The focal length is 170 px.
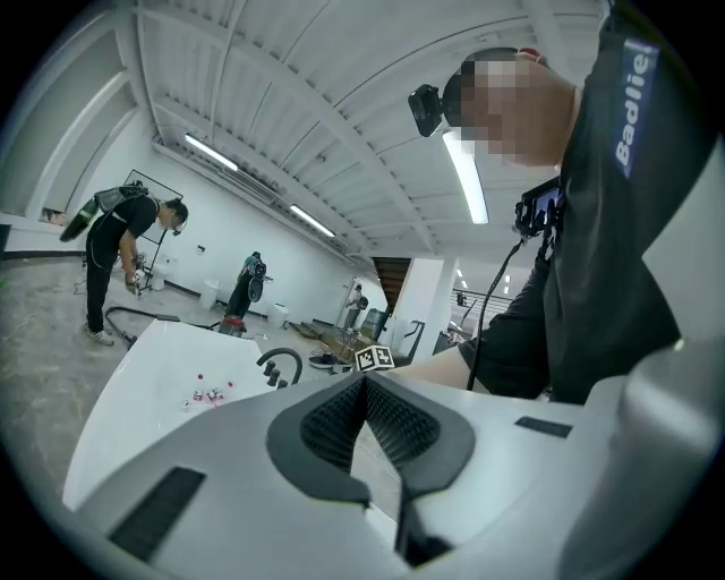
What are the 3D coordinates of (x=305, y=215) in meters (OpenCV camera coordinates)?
(-1.239, -1.546, 3.360)

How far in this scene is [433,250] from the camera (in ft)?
10.576

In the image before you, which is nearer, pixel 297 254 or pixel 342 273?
pixel 297 254

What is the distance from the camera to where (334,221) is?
3691 millimetres

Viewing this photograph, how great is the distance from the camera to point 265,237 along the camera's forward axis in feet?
13.132

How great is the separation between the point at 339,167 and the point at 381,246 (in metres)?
2.326

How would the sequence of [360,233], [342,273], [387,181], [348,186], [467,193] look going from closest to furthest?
[467,193] → [387,181] → [348,186] → [360,233] → [342,273]

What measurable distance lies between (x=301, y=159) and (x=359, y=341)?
3063 mm

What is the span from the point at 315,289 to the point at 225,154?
13.799 ft

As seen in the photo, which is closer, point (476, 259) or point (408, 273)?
point (476, 259)

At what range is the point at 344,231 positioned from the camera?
12.627ft

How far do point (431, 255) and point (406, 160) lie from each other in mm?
2001

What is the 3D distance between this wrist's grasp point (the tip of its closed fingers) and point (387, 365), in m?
0.392

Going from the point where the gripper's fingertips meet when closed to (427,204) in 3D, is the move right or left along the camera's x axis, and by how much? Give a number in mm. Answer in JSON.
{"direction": "right", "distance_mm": 979}

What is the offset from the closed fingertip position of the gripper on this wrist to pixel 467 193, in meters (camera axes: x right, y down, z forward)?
(1.091, -1.066, 1.399)

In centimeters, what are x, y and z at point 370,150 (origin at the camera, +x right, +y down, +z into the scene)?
(9.0, -169.8, 175.3)

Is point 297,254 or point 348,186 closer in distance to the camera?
point 348,186

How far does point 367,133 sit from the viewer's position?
155.2cm

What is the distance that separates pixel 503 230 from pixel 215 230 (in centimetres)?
571.4

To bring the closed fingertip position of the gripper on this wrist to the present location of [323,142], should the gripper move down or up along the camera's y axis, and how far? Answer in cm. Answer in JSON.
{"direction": "up", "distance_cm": 201.0}

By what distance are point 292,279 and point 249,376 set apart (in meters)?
4.069

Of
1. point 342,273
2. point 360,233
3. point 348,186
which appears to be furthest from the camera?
point 342,273

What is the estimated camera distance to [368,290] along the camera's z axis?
5.479m

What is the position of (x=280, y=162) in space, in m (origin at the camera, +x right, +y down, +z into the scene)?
(-1.467, -2.223, 2.428)

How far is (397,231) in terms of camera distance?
3504 millimetres

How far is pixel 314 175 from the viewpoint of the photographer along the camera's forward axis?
2585 millimetres

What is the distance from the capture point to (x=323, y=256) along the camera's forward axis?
5.275 metres
